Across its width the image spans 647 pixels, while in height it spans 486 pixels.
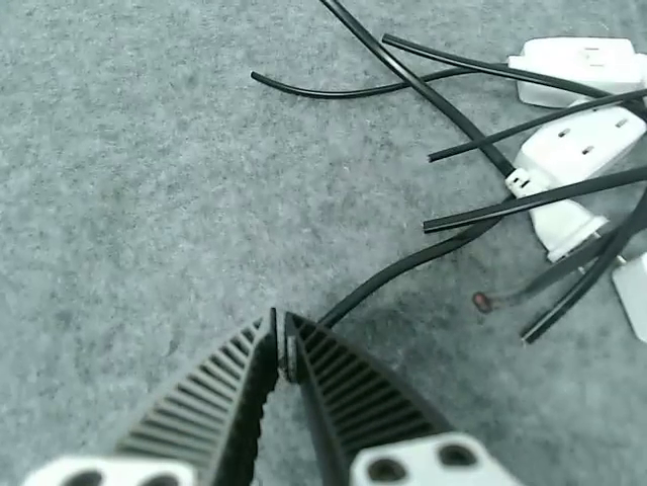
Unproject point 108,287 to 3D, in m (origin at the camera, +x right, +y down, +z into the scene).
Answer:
(-0.090, 0.018, 0.193)

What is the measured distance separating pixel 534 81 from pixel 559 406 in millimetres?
145

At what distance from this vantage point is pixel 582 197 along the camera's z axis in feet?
0.667

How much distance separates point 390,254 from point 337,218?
0.029m

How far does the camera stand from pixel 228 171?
0.719 feet

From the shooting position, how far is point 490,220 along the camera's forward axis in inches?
7.72

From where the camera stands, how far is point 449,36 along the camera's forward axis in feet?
0.844

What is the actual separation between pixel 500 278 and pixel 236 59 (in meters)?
0.183

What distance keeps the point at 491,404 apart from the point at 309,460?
6.8cm

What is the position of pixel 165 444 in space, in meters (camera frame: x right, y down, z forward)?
(-0.028, 0.035, 0.081)

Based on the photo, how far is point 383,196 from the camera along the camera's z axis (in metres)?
0.209

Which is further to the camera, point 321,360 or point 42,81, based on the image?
point 42,81

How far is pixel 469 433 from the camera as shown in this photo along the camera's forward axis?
0.161 meters

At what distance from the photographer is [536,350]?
17.3 cm

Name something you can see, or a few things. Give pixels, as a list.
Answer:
- black cord (404, 267)

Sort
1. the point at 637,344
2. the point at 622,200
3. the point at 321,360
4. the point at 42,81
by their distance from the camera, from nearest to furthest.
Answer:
the point at 321,360, the point at 637,344, the point at 622,200, the point at 42,81

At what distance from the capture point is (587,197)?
20.3 cm

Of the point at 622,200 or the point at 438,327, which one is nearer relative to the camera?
the point at 438,327
